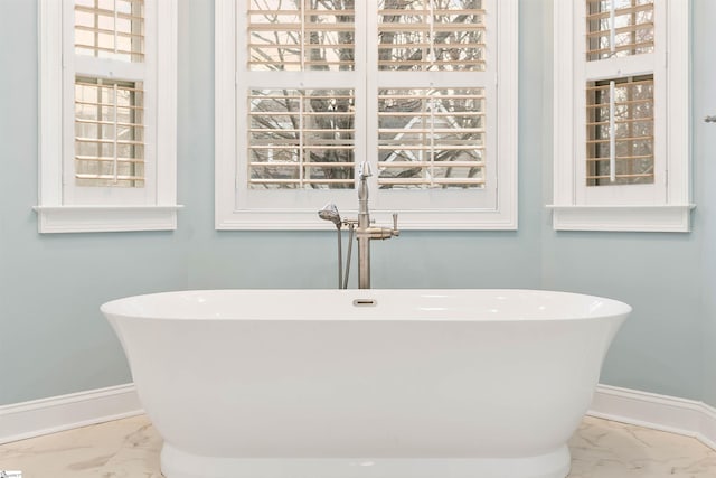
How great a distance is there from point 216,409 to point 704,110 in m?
2.21

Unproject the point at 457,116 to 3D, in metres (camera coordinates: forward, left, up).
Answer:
(3.05, -0.47, 0.58)

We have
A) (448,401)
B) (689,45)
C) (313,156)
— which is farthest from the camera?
(313,156)

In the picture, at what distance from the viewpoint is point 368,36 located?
3061mm

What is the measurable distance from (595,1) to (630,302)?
4.47 feet

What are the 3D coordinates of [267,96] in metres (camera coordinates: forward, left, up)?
(3.07, 0.44, 0.69)

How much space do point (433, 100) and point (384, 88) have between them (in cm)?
24

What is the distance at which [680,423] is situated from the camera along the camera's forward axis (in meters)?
2.65

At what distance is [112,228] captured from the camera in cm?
283

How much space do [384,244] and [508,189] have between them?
2.13 feet

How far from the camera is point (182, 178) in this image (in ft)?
10.0

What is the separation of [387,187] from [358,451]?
53.4 inches

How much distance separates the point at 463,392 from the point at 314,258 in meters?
1.23

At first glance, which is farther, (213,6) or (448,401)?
(213,6)

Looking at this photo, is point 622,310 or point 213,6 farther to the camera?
point 213,6

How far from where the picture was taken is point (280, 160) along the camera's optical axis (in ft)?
10.1

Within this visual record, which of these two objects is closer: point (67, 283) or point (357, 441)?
point (357, 441)

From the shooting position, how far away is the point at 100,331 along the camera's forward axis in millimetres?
2818

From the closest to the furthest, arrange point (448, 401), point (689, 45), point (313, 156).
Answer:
point (448, 401) → point (689, 45) → point (313, 156)

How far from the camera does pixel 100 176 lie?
2.80 metres

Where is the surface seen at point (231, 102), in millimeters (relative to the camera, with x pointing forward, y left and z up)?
(3061, 612, 658)

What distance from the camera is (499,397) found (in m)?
2.05

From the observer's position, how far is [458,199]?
3.07m
